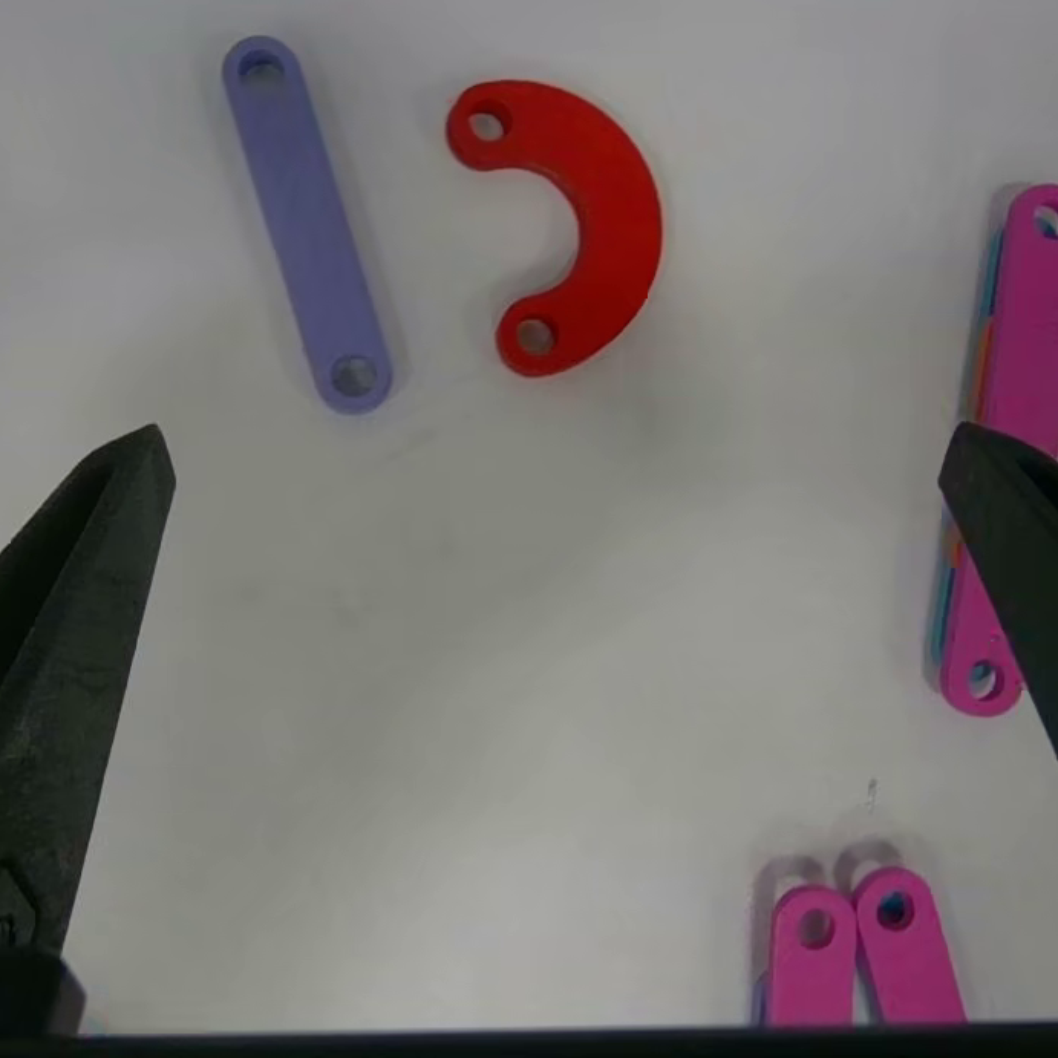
How wide is the purple strip, for grasping purposes? A rough figure will do. Answer: 2cm wide.
How much length does the purple strip have? A rough figure will do. Answer: It's about 9cm long.
